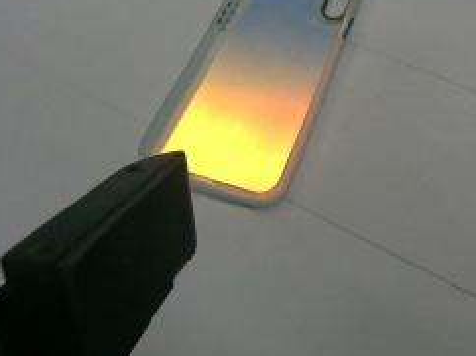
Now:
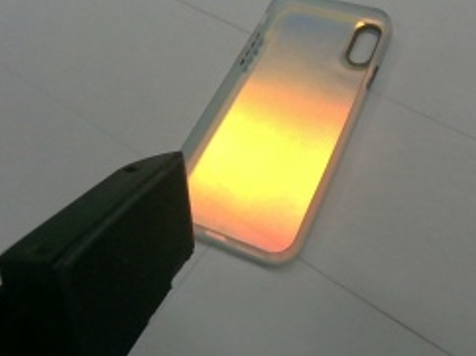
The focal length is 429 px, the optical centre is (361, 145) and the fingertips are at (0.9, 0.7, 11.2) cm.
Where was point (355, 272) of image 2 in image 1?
[339, 207]
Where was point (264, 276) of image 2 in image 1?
[252, 217]
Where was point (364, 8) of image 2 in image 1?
out of view
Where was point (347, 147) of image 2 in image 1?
[326, 94]
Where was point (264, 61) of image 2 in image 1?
[241, 20]
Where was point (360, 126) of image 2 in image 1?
[338, 74]
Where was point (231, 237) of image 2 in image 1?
[218, 180]
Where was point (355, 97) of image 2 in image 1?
[331, 48]
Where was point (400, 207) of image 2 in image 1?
[380, 146]
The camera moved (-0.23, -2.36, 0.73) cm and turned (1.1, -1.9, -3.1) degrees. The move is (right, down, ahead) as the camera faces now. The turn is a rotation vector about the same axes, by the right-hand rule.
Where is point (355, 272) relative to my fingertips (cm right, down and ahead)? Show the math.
Match in image 1: (339, 207)
Lens distortion: small
With the camera's turn undone = (339, 207) rotated by (-1.1, 1.9, 3.1) degrees = (350, 214)
Disparity in y = 214 − 272 = -58 px
Pixels from centre = 214 − 145 = 69 px
Depth = (focal length × move down − pixels from centre × move ahead) / disparity = (429 × (-2.36) − 69 × 0.73) / (-58) = (-1012.44 − 50.37) / (-58) = -1062.81 / (-58) = 18.3 cm
Right of the camera = (x − centre x) × depth / focal length = (355 − 361) × 18.3 / 429 = -0.3 cm
Down from the camera = (y − centre y) × depth / focal length = (272 − 145) × 18.3 / 429 = 5.4 cm
Offset = (right, down, depth) − fingertips = (-0.3, 5.4, 18.3) − (0.9, 0.7, 11.2) = (-1.2, 4.7, 7.1) cm
Between the fingers? no
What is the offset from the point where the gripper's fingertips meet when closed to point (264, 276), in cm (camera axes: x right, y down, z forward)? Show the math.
Match in image 1: (252, 217)
Lens distortion: small
With the camera's turn undone = (252, 217) rotated by (-1.1, 1.9, 3.1) degrees = (263, 219)
Disparity in y = 219 − 276 = -57 px
Pixels from centre = 219 − 145 = 74 px
Depth = (focal length × move down − pixels from centre × move ahead) / disparity = (429 × (-2.36) − 74 × 0.73) / (-57) = (-1012.44 − 54.02) / (-57) = -1066.46 / (-57) = 18.7 cm
Right of the camera = (x − centre x) × depth / focal length = (264 − 361) × 18.7 / 429 = -4.2 cm
Down from the camera = (y − centre y) × depth / focal length = (276 − 145) × 18.7 / 429 = 5.7 cm
Offset = (right, down, depth) − fingertips = (-4.2, 5.7, 18.7) − (0.9, 0.7, 11.2) = (-5.1, 5.0, 7.5) cm
Between the fingers? no
